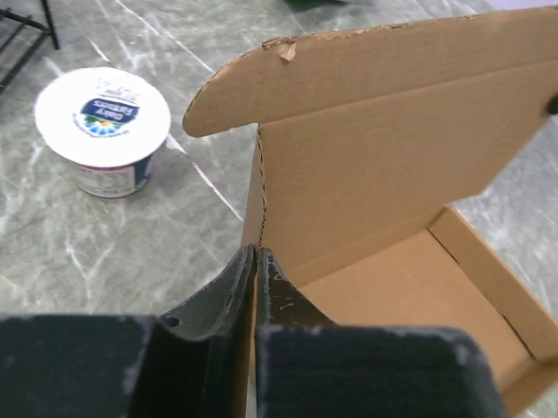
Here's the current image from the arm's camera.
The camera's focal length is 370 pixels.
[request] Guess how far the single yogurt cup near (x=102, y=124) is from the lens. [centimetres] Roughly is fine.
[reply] roughly 21 cm
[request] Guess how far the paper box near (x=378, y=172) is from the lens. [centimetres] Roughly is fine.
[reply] roughly 20 cm
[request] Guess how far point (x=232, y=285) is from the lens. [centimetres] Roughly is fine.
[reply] roughly 10 cm
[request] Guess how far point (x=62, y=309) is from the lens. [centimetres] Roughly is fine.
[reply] roughly 22 cm
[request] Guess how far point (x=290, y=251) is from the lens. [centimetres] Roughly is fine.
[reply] roughly 22 cm
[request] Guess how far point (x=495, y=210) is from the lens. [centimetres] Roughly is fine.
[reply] roughly 38 cm
